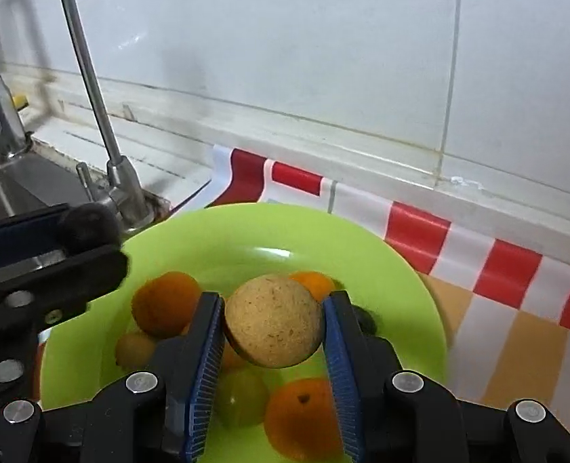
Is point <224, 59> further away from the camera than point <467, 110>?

yes

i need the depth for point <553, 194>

22.2 centimeters

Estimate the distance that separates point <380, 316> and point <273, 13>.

20.5 centimeters

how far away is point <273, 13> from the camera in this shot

25.5 centimeters

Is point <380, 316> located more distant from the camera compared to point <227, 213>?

no

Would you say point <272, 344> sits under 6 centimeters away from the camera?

no

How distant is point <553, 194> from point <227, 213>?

21.8 centimeters

